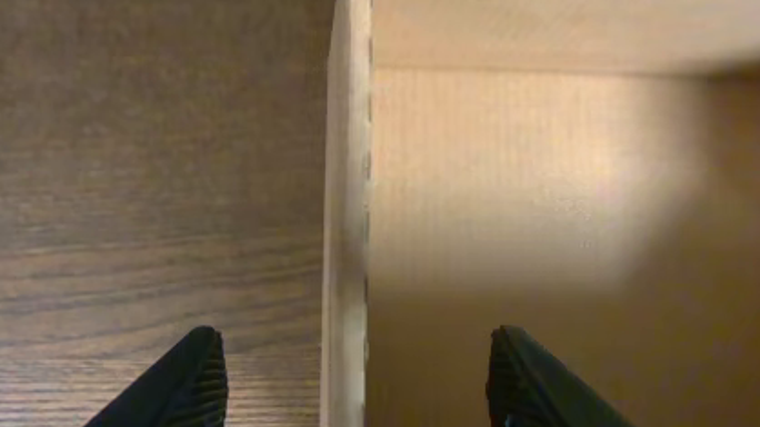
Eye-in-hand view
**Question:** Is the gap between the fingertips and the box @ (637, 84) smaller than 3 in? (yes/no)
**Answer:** No

